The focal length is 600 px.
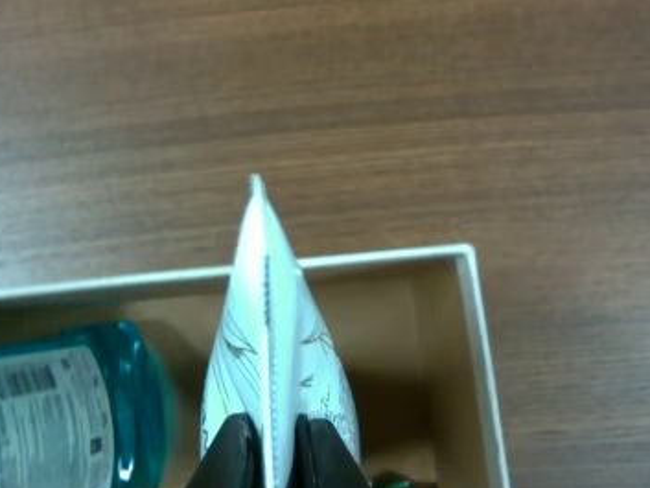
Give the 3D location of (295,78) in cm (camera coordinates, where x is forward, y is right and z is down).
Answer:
(29.0, -1.5, -8.1)

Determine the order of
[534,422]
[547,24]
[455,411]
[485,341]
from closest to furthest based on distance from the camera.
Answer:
[485,341] → [455,411] → [534,422] → [547,24]

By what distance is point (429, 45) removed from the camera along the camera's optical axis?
29.3cm

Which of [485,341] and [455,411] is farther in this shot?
[455,411]

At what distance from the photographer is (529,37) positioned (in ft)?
0.966

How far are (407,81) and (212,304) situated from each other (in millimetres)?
142

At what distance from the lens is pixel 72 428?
20.0cm

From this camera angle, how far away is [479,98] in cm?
29.0

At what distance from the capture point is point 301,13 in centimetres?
29.4

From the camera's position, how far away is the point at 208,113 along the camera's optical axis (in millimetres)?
287

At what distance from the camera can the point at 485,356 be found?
17.6 centimetres

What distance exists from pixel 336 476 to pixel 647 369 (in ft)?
0.826

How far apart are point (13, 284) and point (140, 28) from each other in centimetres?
14.0

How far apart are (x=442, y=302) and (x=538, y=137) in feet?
0.378

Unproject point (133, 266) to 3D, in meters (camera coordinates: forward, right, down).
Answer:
(0.278, -0.091, 0.010)

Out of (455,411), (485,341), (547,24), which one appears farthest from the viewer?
(547,24)

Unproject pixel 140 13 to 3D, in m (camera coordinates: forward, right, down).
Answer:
(0.293, -0.093, -0.117)

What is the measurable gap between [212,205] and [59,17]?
0.416 feet

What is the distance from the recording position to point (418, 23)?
0.294 m

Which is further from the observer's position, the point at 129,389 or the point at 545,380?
the point at 545,380

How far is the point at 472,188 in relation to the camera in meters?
0.285

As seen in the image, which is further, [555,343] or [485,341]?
[555,343]

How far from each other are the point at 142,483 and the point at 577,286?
0.678 feet
